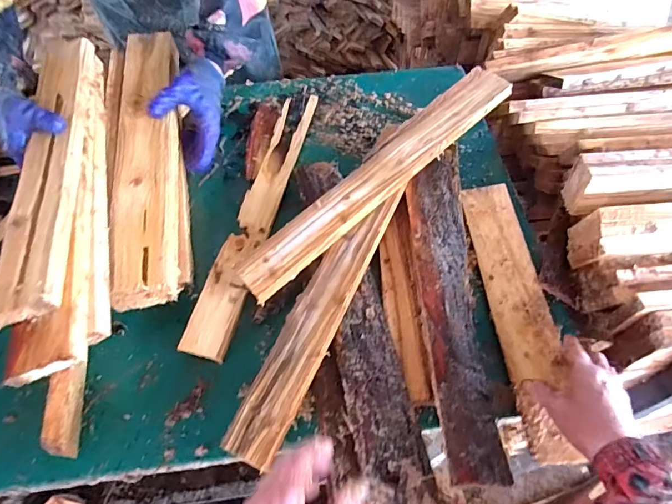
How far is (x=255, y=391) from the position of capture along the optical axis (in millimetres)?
480

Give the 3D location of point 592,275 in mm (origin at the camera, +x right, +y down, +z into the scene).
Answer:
(333, 30, 526)

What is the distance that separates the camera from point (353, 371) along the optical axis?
19.24 inches

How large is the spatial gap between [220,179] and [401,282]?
34.9cm

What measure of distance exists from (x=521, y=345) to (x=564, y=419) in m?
0.116

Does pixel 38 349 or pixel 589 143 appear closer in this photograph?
pixel 38 349

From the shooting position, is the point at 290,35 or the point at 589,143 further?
the point at 290,35

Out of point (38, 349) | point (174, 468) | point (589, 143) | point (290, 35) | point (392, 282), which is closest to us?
point (38, 349)

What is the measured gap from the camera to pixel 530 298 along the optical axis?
1.778 feet

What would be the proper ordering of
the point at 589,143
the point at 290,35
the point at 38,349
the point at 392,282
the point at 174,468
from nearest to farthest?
1. the point at 38,349
2. the point at 174,468
3. the point at 392,282
4. the point at 589,143
5. the point at 290,35

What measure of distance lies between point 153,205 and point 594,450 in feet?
1.882

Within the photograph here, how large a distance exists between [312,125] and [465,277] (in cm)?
39.9

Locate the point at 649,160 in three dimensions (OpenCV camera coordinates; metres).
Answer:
(0.429, -0.125, 0.552)

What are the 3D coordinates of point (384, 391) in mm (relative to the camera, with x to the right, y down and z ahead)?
(55, 157, 472)

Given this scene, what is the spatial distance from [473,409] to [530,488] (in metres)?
1.010

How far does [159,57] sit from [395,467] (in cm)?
71.6

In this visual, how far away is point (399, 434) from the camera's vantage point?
446 millimetres

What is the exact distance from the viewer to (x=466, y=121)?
0.637 m

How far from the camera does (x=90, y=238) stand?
1.682 ft

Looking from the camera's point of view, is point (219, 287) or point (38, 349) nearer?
point (38, 349)

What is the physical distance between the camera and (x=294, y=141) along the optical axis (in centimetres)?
72.4

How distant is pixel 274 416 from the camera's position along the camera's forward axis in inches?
18.07

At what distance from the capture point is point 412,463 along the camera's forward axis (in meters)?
0.431
